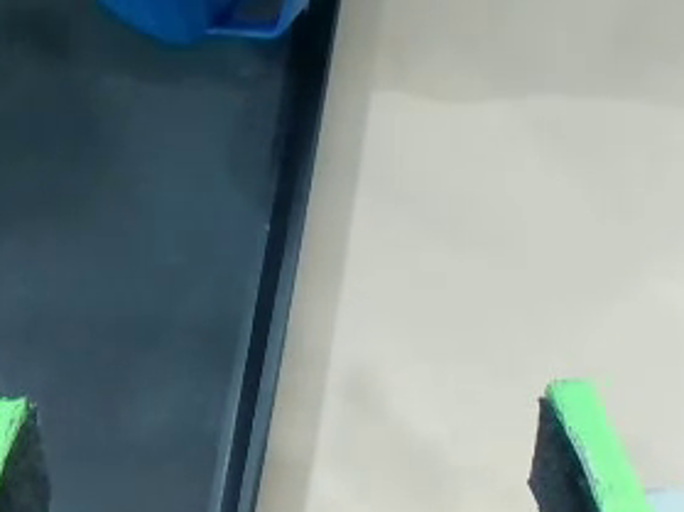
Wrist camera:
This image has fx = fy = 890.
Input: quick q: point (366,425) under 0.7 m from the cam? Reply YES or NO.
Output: YES
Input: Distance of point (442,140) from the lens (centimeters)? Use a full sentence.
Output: The camera is separated from point (442,140) by 29.2 cm.
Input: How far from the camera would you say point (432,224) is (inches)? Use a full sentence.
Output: In this image, the depth of point (432,224) is roughly 11.3 in.
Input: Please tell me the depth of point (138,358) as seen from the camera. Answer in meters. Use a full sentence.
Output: Relative to the camera, point (138,358) sits at a depth of 0.294 m.
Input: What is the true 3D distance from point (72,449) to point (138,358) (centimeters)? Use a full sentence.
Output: Point (72,449) and point (138,358) sit about 4.0 cm from each other.
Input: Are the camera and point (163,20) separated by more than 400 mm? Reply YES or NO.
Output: NO
